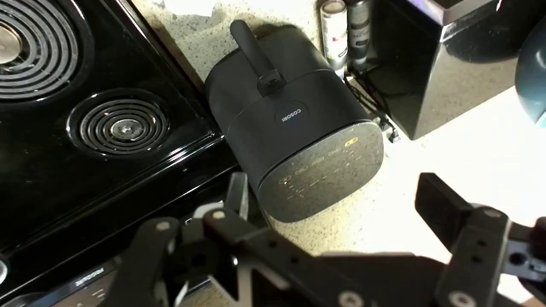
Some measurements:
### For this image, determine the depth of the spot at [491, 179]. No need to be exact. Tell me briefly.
About 675 mm.

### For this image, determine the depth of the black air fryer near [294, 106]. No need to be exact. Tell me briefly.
About 503 mm.

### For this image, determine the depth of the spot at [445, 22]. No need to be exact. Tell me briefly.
About 416 mm.

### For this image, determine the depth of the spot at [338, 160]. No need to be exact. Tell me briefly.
About 530 mm.

